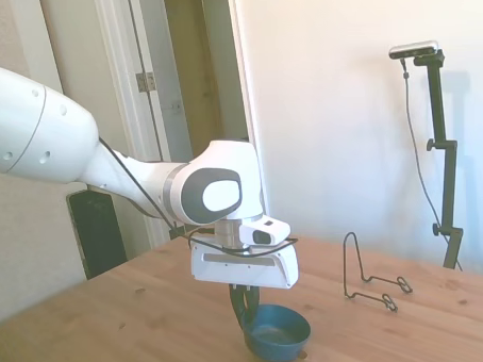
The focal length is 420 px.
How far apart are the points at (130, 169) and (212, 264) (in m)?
0.222
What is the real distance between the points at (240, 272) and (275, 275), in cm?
6.4
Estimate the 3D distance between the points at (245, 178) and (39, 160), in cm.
30.9
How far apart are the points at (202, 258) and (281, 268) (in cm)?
15.4
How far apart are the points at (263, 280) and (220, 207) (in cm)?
16.5
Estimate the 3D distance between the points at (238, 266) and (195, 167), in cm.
20.5
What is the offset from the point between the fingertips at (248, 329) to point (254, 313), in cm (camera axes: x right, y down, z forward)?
1.2, -3.1, -0.6
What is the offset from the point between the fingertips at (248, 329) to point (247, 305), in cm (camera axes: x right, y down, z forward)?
0.0, -5.1, -2.0
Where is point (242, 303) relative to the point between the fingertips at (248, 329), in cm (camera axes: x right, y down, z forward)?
-1.0, -5.1, -1.6
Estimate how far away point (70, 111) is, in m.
0.476
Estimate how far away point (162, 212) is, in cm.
65.6
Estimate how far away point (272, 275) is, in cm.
70.4
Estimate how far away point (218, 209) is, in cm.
63.1
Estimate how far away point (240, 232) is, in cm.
69.0
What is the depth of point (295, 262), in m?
0.711
